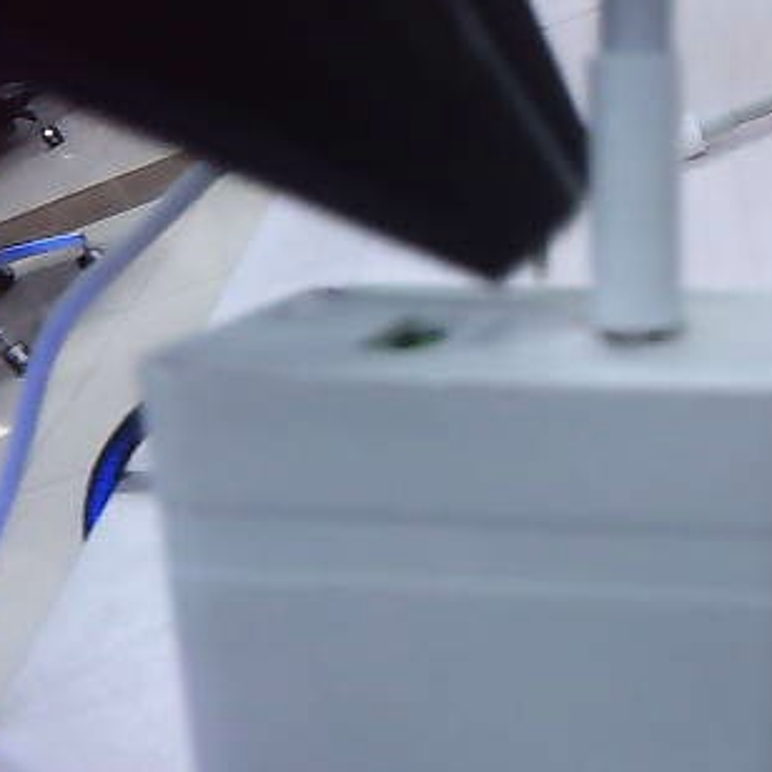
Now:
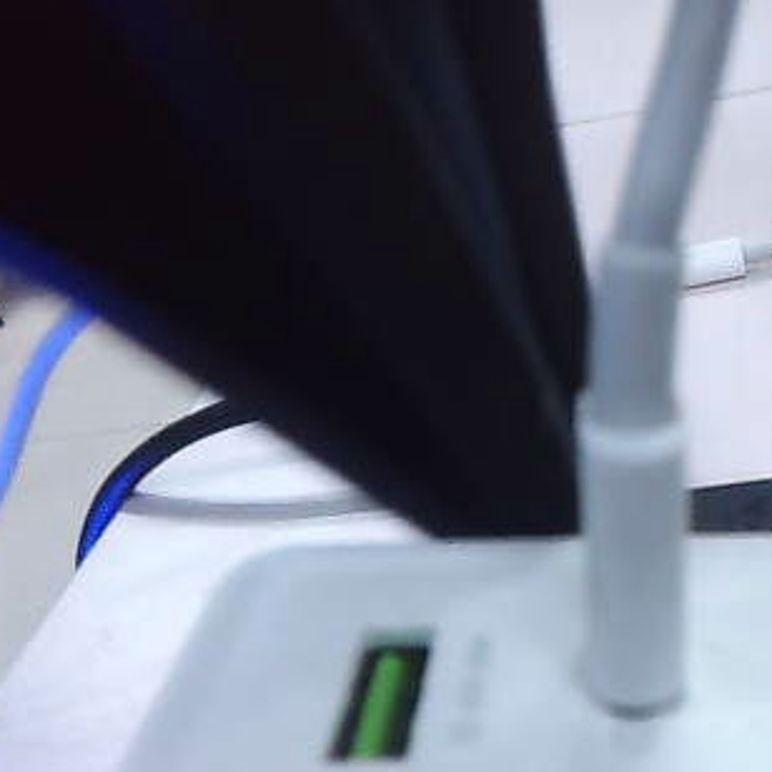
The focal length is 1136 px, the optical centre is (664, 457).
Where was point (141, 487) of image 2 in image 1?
[131, 464]
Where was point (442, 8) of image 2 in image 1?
moved
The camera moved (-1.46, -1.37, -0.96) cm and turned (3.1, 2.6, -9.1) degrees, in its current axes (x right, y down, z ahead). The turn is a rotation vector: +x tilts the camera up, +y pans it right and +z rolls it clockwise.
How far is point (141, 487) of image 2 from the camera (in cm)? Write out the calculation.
In image 1: (131, 464)
Lens distortion: small
Without the rotation = (131, 464) rotated by (-3.1, -2.6, 9.1) degrees = (68, 436)
Shift in x = 68 - 141 = -73 px
Pixels from centre = 68 - 664 = -596 px
Depth = (focal length × move right - pixels from centre × move ahead) / shift = (1136 × (-1.46) - (-596) × (-0.96)) / (-73) = (-1658.56 - 572.16) / (-73) = -2230.72 / (-73) = 30.6 cm
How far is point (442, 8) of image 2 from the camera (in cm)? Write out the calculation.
In image 1: it moved, so can't triangulate
Depth ≈ 8.2 cm
